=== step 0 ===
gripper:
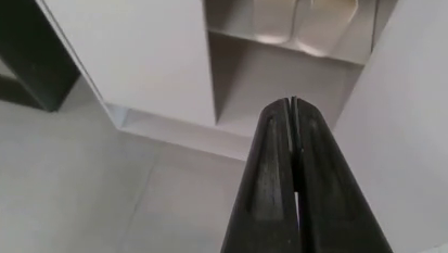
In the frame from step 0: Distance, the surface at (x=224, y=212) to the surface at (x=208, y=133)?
227 mm
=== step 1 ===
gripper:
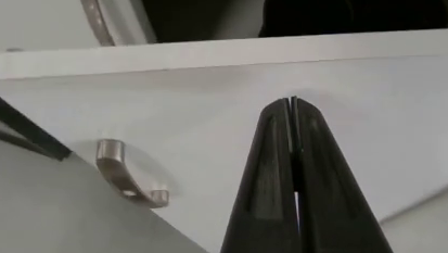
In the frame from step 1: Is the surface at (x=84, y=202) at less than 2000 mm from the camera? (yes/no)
yes
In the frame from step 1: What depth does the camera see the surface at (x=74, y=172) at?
1083 mm
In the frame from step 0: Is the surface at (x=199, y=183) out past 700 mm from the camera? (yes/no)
yes
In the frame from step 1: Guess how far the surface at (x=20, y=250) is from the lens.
1024 mm
